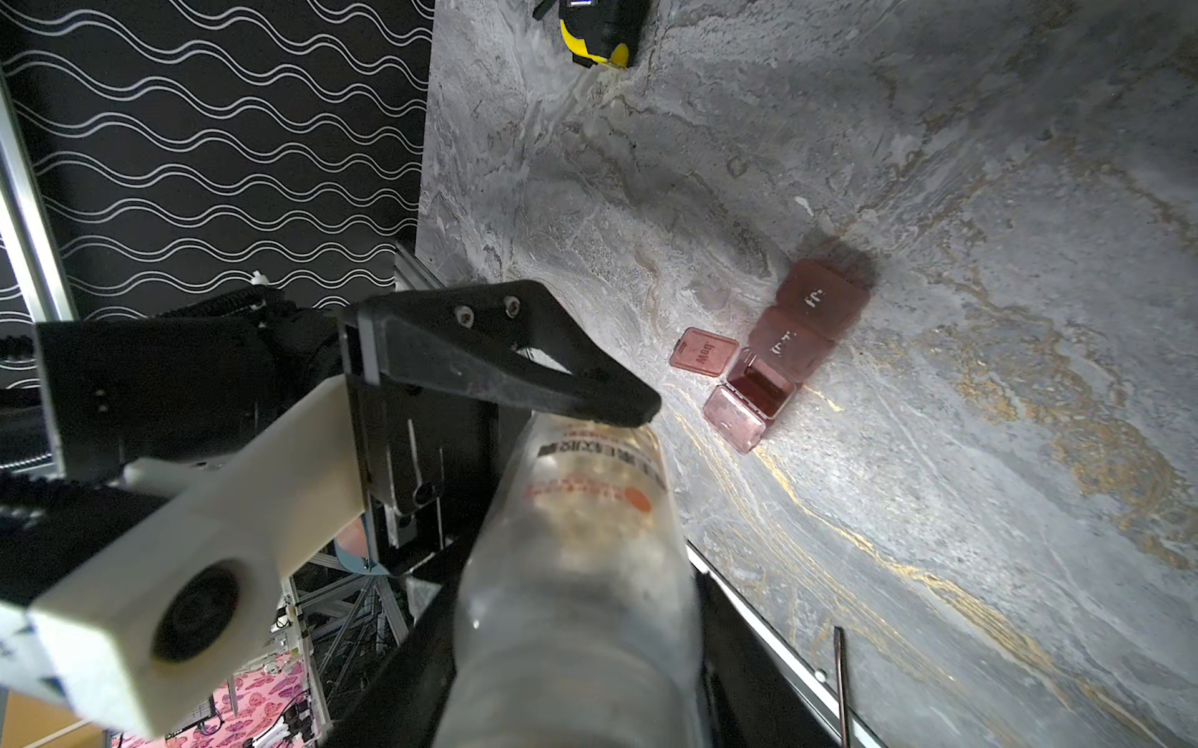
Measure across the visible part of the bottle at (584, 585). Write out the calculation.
True span ~ 4.4 cm
Opposite edges: (461, 579), (695, 592)
Apparent span = sqrt((695 - 461)**2 + (592 - 579)**2) = 234 px
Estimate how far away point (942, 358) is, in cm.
20.8
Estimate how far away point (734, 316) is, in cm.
28.5
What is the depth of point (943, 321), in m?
0.21
